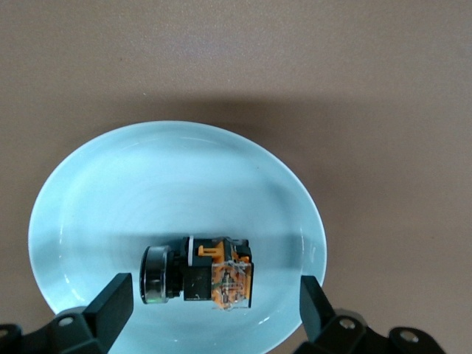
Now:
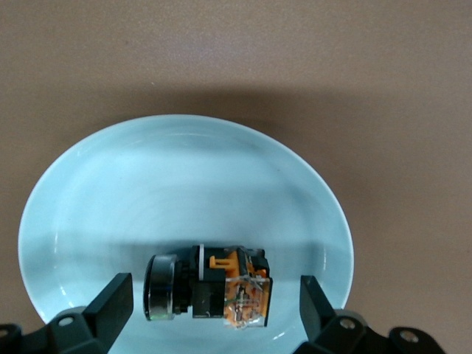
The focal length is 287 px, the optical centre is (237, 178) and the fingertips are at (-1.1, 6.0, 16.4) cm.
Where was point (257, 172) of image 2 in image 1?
[239, 171]
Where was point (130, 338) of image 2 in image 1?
[130, 325]
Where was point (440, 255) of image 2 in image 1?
[407, 241]
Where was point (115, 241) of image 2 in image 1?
[114, 234]
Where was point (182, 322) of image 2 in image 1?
[175, 305]
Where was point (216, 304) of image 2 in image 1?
[204, 287]
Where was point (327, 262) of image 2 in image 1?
[304, 251]
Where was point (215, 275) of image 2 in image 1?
[203, 261]
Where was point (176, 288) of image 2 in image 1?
[168, 274]
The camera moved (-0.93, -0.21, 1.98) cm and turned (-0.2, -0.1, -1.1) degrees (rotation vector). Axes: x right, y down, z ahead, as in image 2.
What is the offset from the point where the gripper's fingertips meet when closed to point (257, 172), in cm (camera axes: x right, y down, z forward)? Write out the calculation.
In image 1: (239, 171)
Lens distortion: small
Corrected for the turn = (239, 171) rotated by (0.2, 0.1, 1.1) degrees = (240, 170)
Disparity in x = 240 - 257 = -17 px
Pixels from centre = 240 - 237 = 3 px
Depth = (focal length * move right - pixels from centre * move ahead) / disparity = (287 * (-0.93) - 3 * 1.98) / (-17) = (-266.91 - 5.94) / (-17) = -272.85 / (-17) = 16.1 cm
Right of the camera = (x - centre x) * depth / focal length = (257 - 237) * 16.1 / 287 = 1.1 cm
Down from the camera = (y - centre y) * depth / focal length = (172 - 178) * 16.1 / 287 = -0.3 cm
Offset = (right, down, depth) - fingertips = (1.1, -0.3, 16.1) - (-1.1, 6.0, 16.4) = (2.2, -6.3, -0.3) cm
Would closing now pinch that exact spot? no
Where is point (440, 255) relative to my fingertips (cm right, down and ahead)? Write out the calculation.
In image 1: (407, 241)
Lens distortion: small
Corrected for the turn = (407, 241) rotated by (0.2, 0.1, 1.1) degrees = (406, 243)
Disparity in x = 406 - 440 = -34 px
Pixels from centre = 406 - 237 = 169 px
Depth = (focal length * move right - pixels from centre * move ahead) / disparity = (287 * (-0.93) - 169 * 1.98) / (-34) = (-266.91 - 334.62) / (-34) = -601.53 / (-34) = 17.7 cm
Right of the camera ~ 12.7 cm
Down from the camera ~ 4.8 cm
Offset = (right, down, depth) - fingertips = (12.7, 4.8, 17.7) - (-1.1, 6.0, 16.4) = (13.8, -1.2, 1.3) cm
Would closing now pinch that exact spot? no
